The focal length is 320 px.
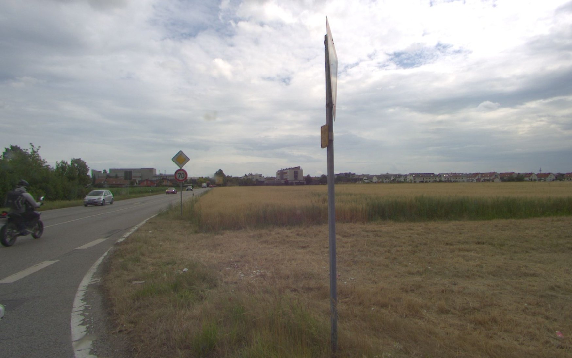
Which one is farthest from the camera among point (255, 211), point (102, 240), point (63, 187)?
point (63, 187)

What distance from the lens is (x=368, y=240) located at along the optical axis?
9.08 metres

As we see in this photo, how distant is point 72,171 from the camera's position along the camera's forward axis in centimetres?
5091

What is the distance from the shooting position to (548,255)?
24.3ft

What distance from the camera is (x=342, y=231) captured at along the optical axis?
10.6 metres

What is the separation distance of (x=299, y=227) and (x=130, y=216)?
33.2ft

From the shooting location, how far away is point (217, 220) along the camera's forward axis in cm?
1166

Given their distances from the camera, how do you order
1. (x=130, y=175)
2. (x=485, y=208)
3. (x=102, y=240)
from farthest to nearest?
(x=130, y=175) > (x=485, y=208) > (x=102, y=240)

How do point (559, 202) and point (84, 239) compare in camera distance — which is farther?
point (559, 202)

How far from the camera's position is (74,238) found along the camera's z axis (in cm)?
965

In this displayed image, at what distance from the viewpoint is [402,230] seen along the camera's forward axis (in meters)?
10.7

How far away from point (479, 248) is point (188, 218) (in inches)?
451

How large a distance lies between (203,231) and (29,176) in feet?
134

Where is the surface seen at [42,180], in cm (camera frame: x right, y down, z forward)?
(-3193, 26, 4229)

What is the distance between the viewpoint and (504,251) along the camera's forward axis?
7789 millimetres

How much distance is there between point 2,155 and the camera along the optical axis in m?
43.0

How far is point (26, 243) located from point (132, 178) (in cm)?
4887

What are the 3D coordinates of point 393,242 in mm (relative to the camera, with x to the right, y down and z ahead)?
(2845, 1611, 8430)

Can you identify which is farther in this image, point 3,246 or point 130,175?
point 130,175

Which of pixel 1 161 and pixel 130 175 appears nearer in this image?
pixel 1 161

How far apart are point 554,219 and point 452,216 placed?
12.5ft

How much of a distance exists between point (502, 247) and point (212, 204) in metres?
12.4

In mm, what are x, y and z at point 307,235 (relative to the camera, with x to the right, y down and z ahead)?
(663, 1662, 9754)
